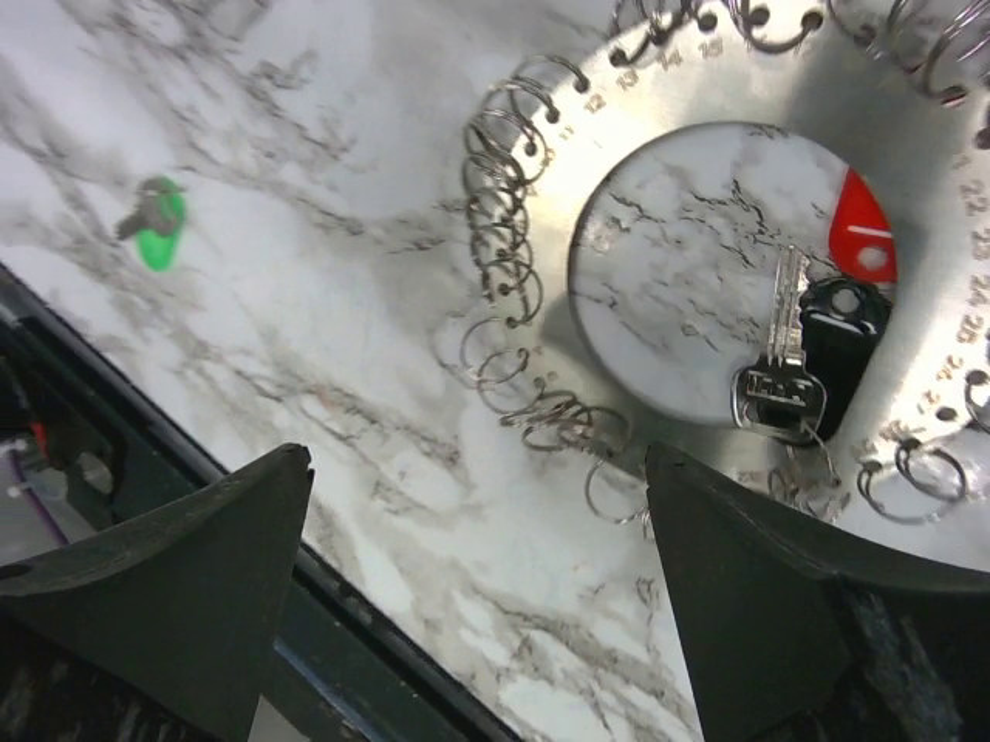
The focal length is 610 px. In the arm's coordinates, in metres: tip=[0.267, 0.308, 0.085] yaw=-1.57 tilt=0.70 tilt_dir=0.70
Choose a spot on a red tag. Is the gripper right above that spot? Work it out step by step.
Red tag: at (860, 240)
Spot straight below the gripper: (573, 373)
Gap right in the image ≈ 0.076 m
Gap up in the image ≈ 0.049 m
Image right, in the arm's axes = (cos(yaw), sin(yaw)) = (cos(-1.57), sin(-1.57)) = (0.001, -1.000)
Image up, in the arm's axes = (-sin(yaw), cos(yaw)) = (1.000, 0.001)
Move = gap right · image right + gap up · image up = 0.076 · (0.001, -1.000) + 0.049 · (1.000, 0.001) = (0.049, -0.076) m
Goal = tip + move = (0.267, 0.308) + (0.049, -0.076) = (0.316, 0.232) m
Length of the move = √(0.049² + (-0.076)²) = 0.090 m
Lined up (within 0.02 m)? 0.090 ≥ 0.02, so no
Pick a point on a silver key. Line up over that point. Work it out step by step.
Silver key: at (778, 401)
Spot straight below the gripper: (573, 373)
Gap right in the image ≈ 0.064 m
Gap up in the image ≈ 0.003 m
Image right, in the arm's axes = (cos(yaw), sin(yaw)) = (cos(-1.57), sin(-1.57)) = (0.001, -1.000)
Image up, in the arm's axes = (-sin(yaw), cos(yaw)) = (1.000, 0.001)
Move = gap right · image right + gap up · image up = 0.064 · (0.001, -1.000) + 0.003 · (1.000, 0.001) = (0.003, -0.064) m
Goal = tip + move = (0.267, 0.308) + (0.003, -0.064) = (0.270, 0.244) m
Length of the move = √(0.003² + (-0.064)²) = 0.064 m
Already lined up (within 0.02 m)? 0.064 ≥ 0.02, so no
